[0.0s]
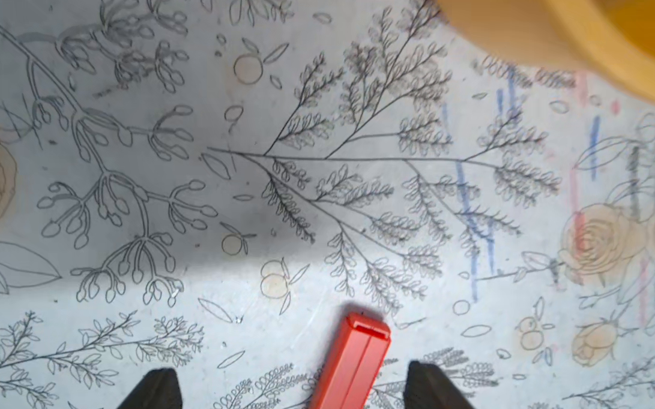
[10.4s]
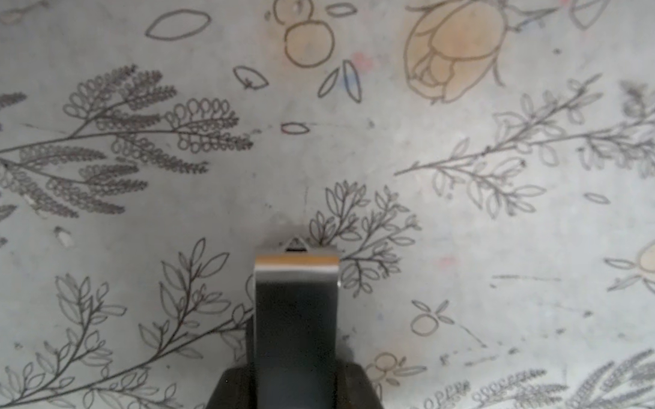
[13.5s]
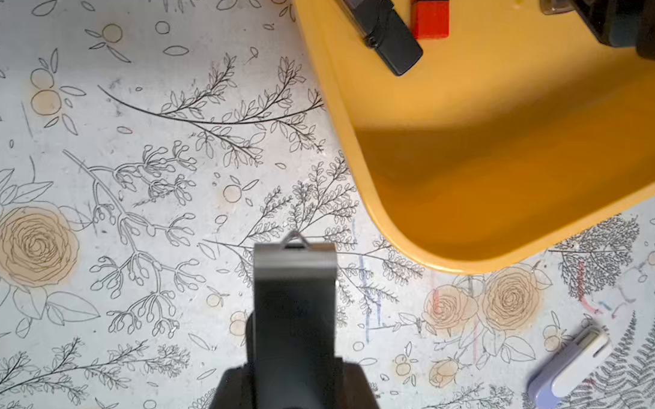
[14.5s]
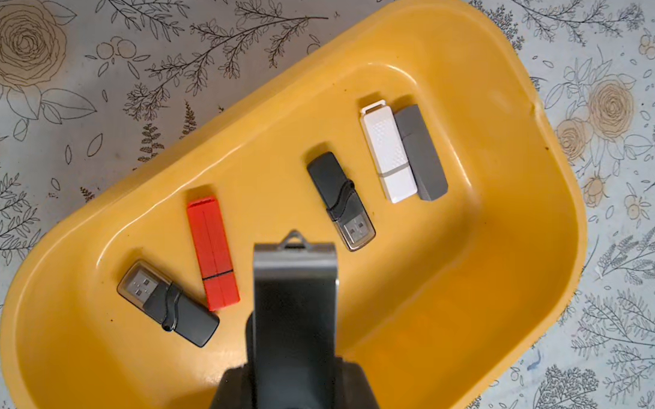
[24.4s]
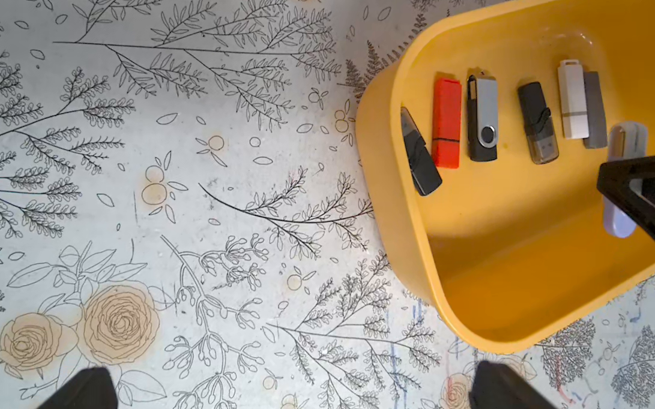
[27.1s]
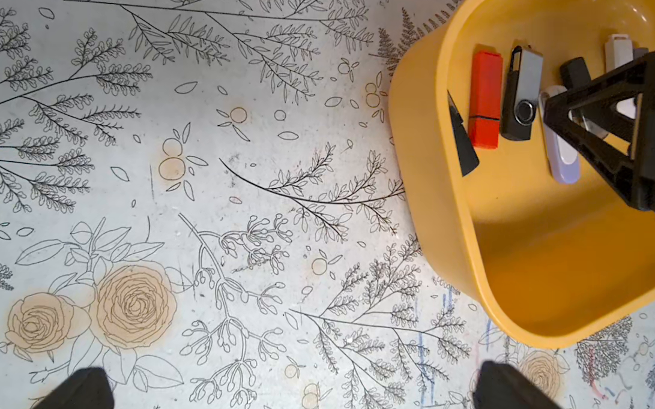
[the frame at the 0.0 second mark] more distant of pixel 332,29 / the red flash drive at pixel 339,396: The red flash drive at pixel 339,396
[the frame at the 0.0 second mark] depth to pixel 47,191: 4.7 in
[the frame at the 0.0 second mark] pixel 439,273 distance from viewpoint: 6.1 in
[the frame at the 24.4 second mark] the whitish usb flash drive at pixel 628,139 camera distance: 9.7 in
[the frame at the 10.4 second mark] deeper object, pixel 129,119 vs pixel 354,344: Pixel 354,344
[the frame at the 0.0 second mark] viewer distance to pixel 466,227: 6.0 in
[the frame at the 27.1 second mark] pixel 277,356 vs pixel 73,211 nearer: Pixel 73,211
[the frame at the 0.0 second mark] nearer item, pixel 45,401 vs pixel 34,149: Pixel 34,149
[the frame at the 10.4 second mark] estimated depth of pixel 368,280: 3.6 in
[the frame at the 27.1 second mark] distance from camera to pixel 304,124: 8.6 in
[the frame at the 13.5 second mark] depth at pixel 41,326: 7.7 in
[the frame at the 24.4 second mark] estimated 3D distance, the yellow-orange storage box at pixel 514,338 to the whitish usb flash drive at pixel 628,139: 4.9 in
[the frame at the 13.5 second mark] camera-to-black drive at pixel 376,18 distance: 7.3 in
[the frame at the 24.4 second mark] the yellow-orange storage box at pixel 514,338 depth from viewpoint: 9.0 in
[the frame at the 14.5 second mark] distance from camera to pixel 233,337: 9.1 in
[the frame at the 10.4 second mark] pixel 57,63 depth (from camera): 2.5 in
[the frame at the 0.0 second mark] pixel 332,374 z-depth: 6.0 in
